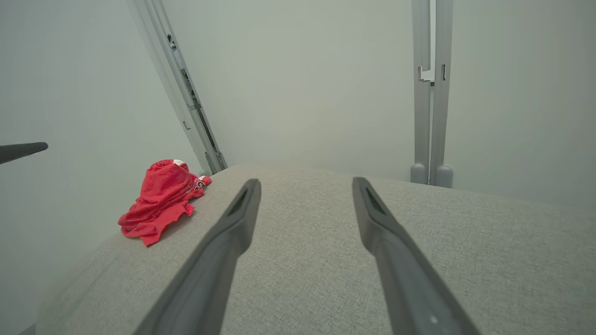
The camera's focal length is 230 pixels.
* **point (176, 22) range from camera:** 102 cm.
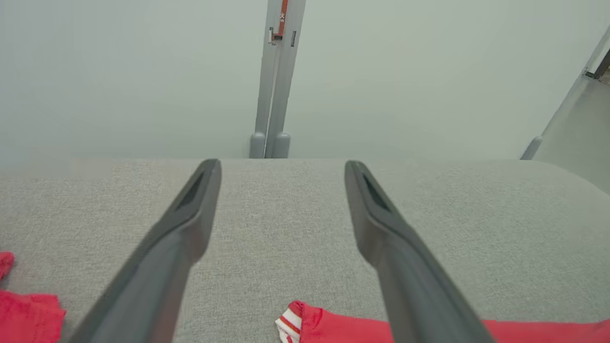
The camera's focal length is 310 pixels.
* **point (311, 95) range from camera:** 78 cm.
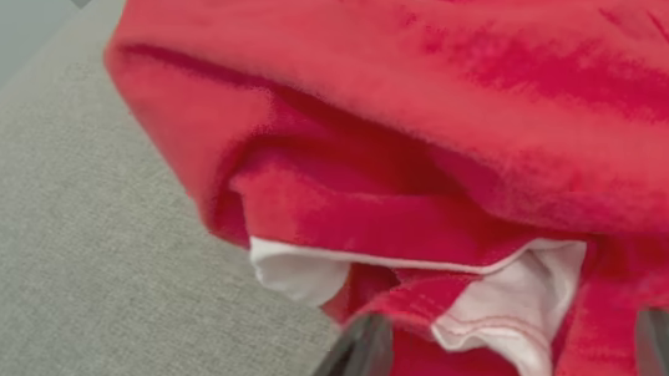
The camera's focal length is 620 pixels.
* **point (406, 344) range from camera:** 13 cm.
